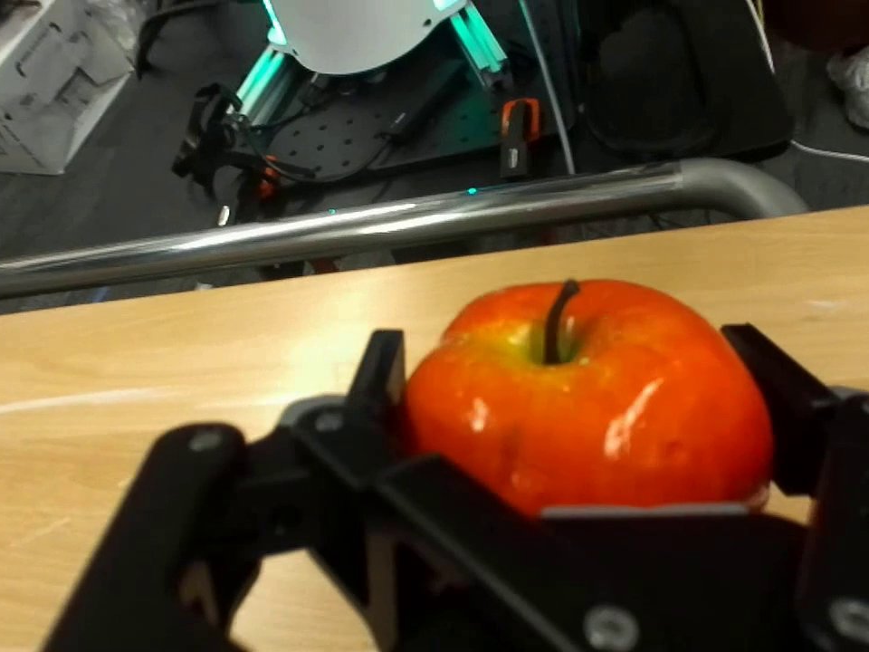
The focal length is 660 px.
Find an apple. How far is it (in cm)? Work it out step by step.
Pixel: (599, 408)
Edges: (407, 406), (756, 385)
Apparent size = sqrt((756 - 407)**2 + (406 - 385)**2) = 350 px
True size ~ 7.0 cm
Distance from the camera = focal length * true size / apparent size = 660 * 7.0 / 350 = 13.2 cm
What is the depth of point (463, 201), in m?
0.379
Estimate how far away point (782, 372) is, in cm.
14.2
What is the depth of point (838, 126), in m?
1.407
